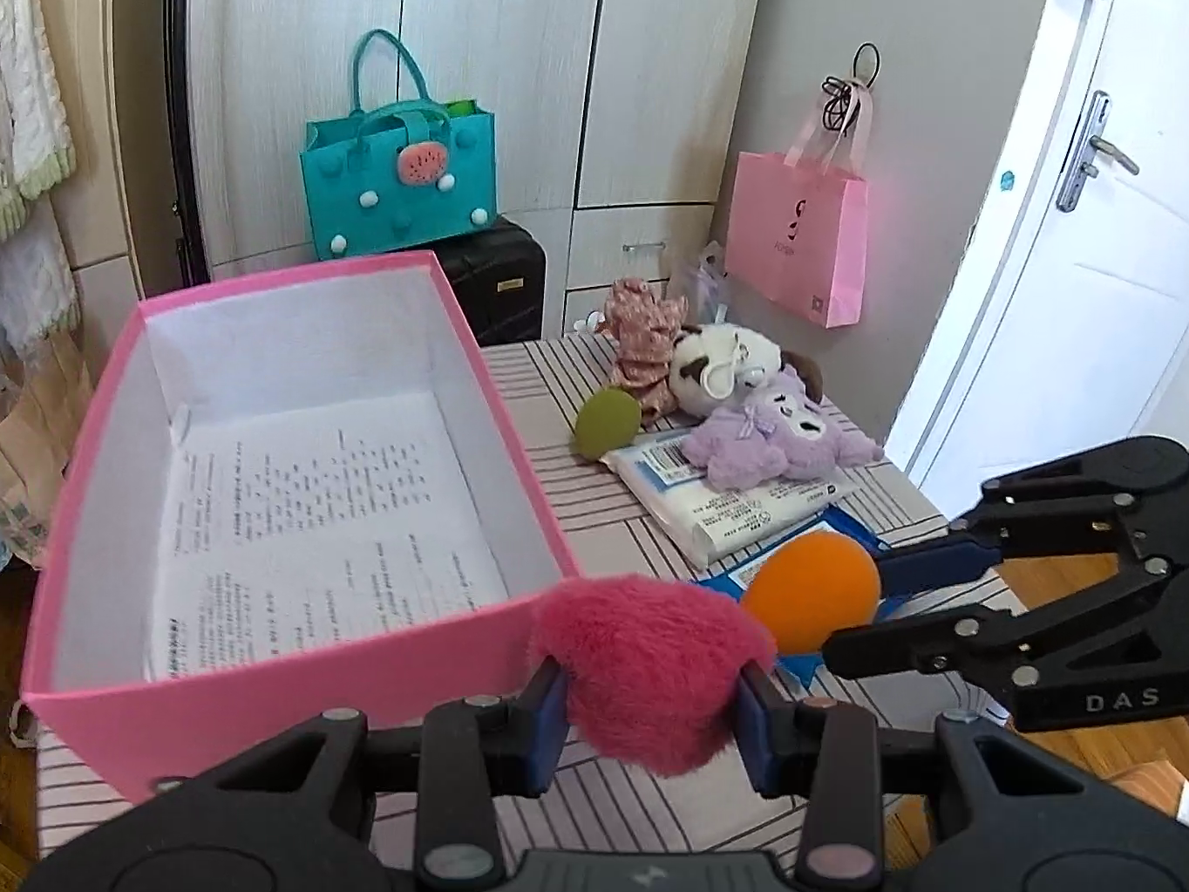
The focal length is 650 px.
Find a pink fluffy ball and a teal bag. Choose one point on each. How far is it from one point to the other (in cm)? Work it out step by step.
Pink fluffy ball: pixel (653, 655), depth ≈ 14.2 cm
Teal bag: pixel (402, 174), depth ≈ 78.9 cm
Gap across the image ≈ 63.2 cm
Depth gap = 78.9 − 14.2 = 64.7 cm
Total distance = √(gap across the image² + depth gap²) = √(63.2² + 64.7²) = 90.4 cm
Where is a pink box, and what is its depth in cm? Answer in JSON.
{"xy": [304, 514], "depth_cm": 34.6}
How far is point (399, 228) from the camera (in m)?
0.87
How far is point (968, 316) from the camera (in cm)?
90.4
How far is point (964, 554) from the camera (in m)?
0.21
